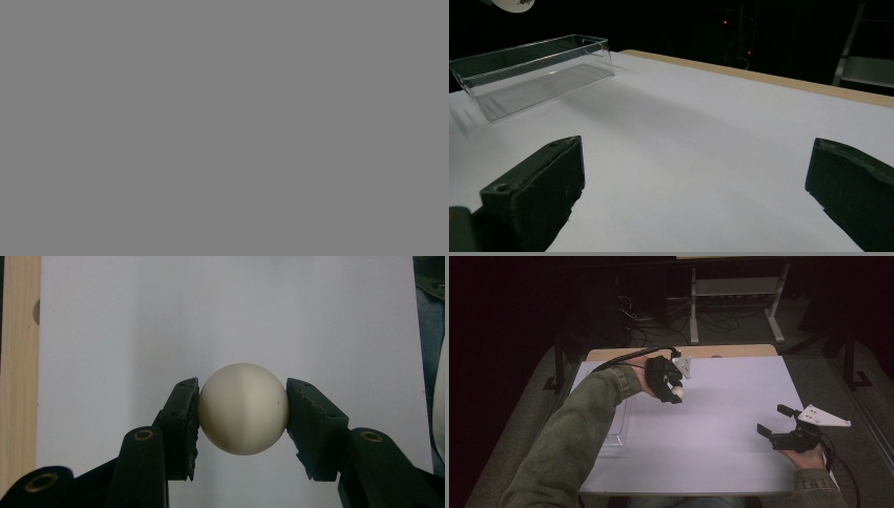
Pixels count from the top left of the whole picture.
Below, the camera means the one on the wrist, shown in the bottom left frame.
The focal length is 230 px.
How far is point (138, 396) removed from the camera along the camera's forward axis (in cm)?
31.2

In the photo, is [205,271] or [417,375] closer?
[417,375]

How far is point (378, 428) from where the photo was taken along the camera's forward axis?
0.835 ft

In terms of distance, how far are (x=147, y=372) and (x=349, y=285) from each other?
0.276m

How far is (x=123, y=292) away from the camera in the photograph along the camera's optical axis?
0.326 meters

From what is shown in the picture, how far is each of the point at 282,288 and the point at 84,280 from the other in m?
0.291

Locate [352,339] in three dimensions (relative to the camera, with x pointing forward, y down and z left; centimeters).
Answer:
(26.5, -5.0, -15.1)

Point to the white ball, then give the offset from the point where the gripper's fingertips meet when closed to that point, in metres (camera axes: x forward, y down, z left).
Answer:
[243, 409], offset (-0.037, 0.002, 0.003)

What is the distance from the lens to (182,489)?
0.955 ft

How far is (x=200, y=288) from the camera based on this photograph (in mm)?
304

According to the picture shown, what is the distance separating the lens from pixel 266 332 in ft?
0.931

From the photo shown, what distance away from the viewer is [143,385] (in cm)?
31.1

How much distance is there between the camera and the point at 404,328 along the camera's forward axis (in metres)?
0.256

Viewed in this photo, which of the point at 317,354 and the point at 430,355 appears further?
the point at 430,355

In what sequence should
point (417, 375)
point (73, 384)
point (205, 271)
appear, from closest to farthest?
point (417, 375)
point (205, 271)
point (73, 384)

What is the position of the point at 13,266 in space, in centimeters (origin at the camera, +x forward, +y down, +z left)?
(39.1, -19.8, 36.1)

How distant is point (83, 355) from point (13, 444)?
0.198 metres

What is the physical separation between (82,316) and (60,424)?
164 millimetres
